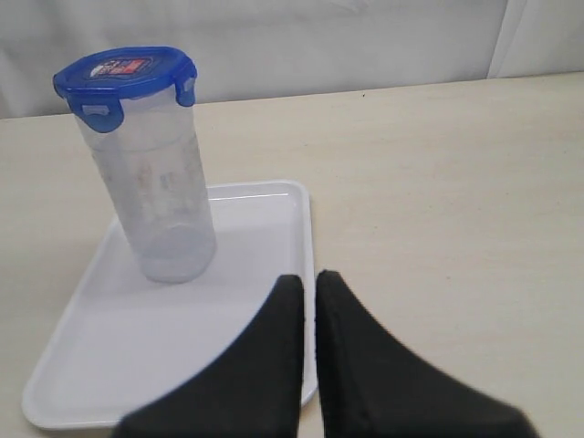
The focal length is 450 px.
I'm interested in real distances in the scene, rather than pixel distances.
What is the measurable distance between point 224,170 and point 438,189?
0.776 feet

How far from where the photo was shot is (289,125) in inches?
23.80

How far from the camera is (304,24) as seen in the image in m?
0.650

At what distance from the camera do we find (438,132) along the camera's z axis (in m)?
0.555

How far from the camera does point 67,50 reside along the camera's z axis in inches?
26.41

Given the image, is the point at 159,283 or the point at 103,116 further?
the point at 159,283

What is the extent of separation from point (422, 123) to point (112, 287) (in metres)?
0.414

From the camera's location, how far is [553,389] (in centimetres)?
27.5

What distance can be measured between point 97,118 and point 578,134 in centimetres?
52.0

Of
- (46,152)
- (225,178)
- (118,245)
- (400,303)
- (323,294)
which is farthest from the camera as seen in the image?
(46,152)

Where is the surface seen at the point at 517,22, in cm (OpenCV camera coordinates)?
(31.7, -24.9, 63.5)

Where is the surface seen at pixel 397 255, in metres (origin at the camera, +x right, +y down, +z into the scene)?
(0.090, 0.046, 0.381)

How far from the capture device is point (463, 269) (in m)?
0.362

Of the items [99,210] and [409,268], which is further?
[99,210]

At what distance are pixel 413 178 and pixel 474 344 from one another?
0.690 feet

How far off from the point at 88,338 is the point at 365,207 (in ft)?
0.861

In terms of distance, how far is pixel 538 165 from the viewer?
480 millimetres

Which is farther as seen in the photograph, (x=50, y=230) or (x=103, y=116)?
(x=50, y=230)

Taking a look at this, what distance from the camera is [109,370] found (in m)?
0.310

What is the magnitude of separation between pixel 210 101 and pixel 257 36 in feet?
0.425

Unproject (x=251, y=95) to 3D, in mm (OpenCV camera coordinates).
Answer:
(-63, -167, 715)

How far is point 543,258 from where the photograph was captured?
14.39 inches

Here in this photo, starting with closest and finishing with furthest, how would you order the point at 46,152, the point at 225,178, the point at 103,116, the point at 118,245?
the point at 103,116
the point at 118,245
the point at 225,178
the point at 46,152
